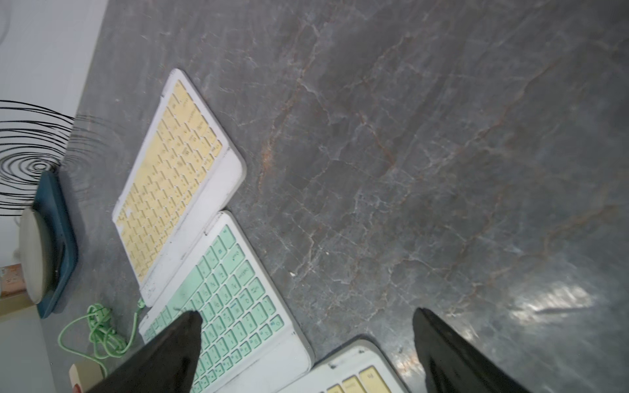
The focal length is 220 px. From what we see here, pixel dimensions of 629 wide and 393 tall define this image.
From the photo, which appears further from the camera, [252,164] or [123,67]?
[123,67]

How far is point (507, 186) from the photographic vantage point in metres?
0.110

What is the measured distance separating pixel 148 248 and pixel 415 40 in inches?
13.43

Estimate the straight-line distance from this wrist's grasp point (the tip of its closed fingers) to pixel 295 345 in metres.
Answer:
0.101

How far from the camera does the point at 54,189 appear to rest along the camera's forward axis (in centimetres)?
44.9

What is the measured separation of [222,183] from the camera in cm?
20.7

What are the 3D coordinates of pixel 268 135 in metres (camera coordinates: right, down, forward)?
(-0.033, -0.047, 0.184)

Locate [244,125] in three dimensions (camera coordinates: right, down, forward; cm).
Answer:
(-5.7, -5.9, 19.8)

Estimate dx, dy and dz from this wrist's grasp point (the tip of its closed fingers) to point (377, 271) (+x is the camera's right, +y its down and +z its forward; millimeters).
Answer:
(45, -4, 50)

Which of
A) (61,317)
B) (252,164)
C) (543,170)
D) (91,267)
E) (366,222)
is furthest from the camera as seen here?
(61,317)

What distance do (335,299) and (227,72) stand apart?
0.675ft

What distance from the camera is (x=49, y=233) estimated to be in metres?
0.478

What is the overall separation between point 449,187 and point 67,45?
0.576 meters

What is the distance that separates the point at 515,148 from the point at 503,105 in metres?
0.021

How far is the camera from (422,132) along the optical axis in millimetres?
128

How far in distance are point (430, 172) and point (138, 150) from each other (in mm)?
343

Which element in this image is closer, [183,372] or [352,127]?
[183,372]

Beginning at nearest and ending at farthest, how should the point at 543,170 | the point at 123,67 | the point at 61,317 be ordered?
the point at 543,170 < the point at 123,67 < the point at 61,317

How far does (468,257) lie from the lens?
12.0 cm

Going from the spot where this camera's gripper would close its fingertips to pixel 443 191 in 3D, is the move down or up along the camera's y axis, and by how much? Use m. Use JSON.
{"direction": "up", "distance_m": 0.053}

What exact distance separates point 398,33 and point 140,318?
42.6cm

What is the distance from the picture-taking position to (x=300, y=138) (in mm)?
169

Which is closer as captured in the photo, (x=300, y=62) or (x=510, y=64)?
(x=510, y=64)

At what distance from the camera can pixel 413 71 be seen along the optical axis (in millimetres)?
129

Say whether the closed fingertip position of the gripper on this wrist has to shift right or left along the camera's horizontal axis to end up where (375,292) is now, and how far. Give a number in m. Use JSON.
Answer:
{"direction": "right", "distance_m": 0.044}

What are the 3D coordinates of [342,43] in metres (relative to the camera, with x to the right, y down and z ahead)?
(0.023, -0.097, 0.149)

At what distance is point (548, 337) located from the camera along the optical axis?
0.106 meters
